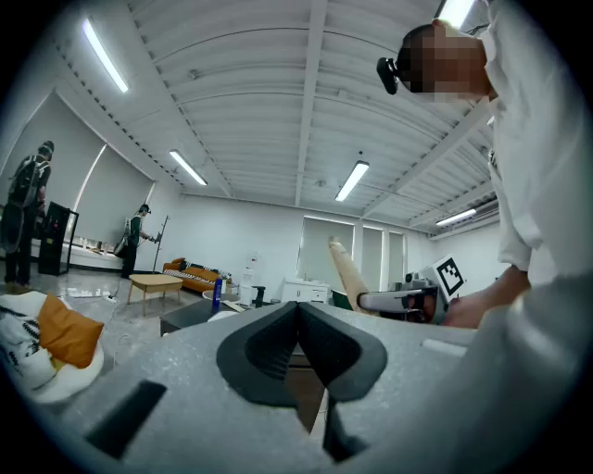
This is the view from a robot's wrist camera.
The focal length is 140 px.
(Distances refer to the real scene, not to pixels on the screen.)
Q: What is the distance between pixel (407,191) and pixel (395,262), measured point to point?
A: 2.42 m
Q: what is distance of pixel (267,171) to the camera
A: 2.81 m
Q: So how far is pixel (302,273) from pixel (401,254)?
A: 3.36 m
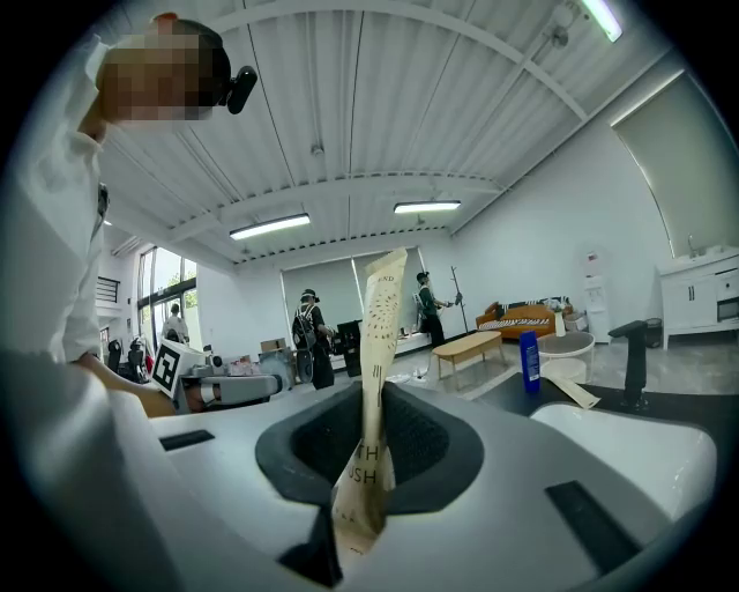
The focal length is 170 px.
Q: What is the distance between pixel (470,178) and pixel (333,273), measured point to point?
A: 3.49 m
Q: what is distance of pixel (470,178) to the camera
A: 2.43 m
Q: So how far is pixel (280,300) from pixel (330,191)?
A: 2.77 m
